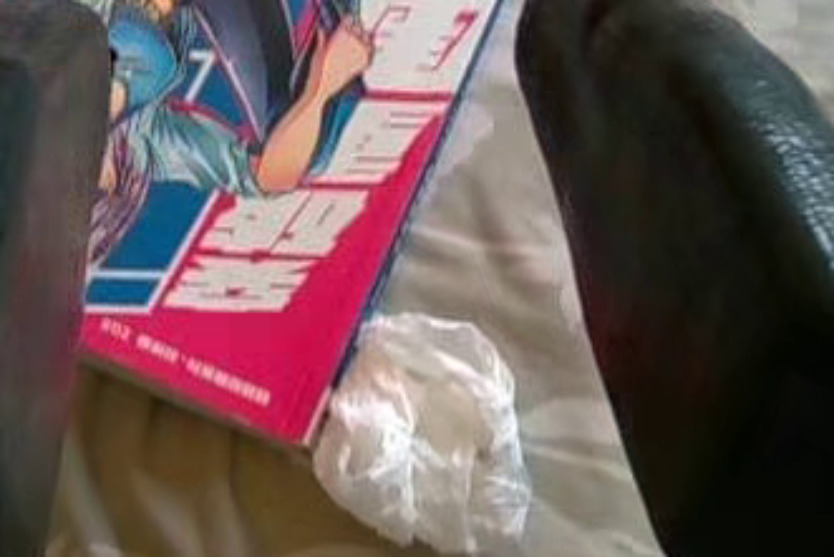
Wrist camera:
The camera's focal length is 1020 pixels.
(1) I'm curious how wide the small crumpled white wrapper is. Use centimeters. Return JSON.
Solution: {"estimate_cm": 4.7}
